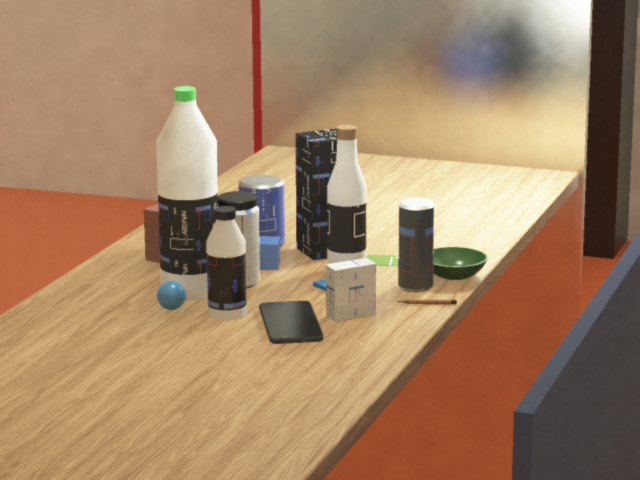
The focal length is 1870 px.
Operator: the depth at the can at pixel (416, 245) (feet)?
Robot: roughly 9.1 feet
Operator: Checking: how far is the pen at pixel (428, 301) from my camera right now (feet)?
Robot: roughly 9.0 feet
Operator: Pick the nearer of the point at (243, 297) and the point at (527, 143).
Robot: the point at (243, 297)
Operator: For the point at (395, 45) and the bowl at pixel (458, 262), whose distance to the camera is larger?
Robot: the point at (395, 45)
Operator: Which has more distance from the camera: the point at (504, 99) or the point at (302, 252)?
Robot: the point at (504, 99)
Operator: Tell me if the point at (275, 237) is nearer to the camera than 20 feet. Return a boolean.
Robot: true
